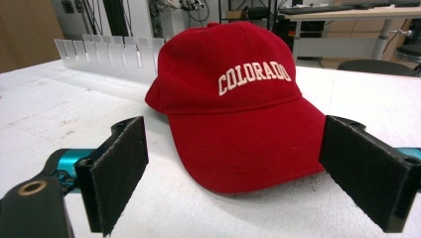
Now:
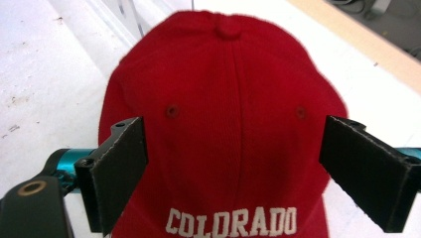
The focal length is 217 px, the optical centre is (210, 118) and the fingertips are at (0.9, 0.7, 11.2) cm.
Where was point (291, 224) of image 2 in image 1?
[286, 75]
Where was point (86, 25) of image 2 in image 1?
[109, 88]
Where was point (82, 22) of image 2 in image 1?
[106, 87]
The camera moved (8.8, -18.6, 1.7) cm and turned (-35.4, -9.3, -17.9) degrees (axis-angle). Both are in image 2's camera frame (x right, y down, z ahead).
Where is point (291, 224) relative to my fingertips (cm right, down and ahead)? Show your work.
In image 1: (286, 75)
Lens distortion: small
Without the rotation = (286, 75) rotated by (35.4, 9.3, 17.9) degrees = (411, -70)
Disparity in y = -70 - 224 = -294 px
Pixels from centre = -70 - 118 = -188 px
Depth = (focal length · move down - pixels from centre · move ahead) / disparity = (217 · (-18.6) - (-188) · 1.7) / (-294) = (-4036.2 - (-319.6)) / (-294) = -3716.6 / (-294) = 12.6 cm
Right of the camera = (x - centre x) · depth / focal length = (291 - 210) · 12.6 / 217 = 4.7 cm
Down from the camera = (y - centre y) · depth / focal length = (224 - 118) · 12.6 / 217 = 6.2 cm
Offset = (right, down, depth) - fingertips = (4.7, 6.2, 12.6) - (0.9, 0.7, 11.2) = (3.8, 5.5, 1.4) cm
Between the fingers? no
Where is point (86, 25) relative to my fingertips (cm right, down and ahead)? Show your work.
In image 1: (109, 88)
Lens distortion: small
Without the rotation = (109, 88) rotated by (35.4, 9.3, 17.9) degrees = (163, -115)
Disparity in y = -115 - 25 = -140 px
Pixels from centre = -115 - 118 = -233 px
Depth = (focal length · move down - pixels from centre · move ahead) / disparity = (217 · (-18.6) - (-233) · 1.7) / (-140) = (-4036.2 - (-396.1)) / (-140) = -3640.1 / (-140) = 26.0 cm
Right of the camera ≈ -15.0 cm
Down from the camera ≈ -11.4 cm
Offset = (right, down, depth) - fingertips = (-15.0, -11.4, 26.0) - (0.9, 0.7, 11.2) = (-15.9, -12.1, 14.8) cm
Between the fingers? no
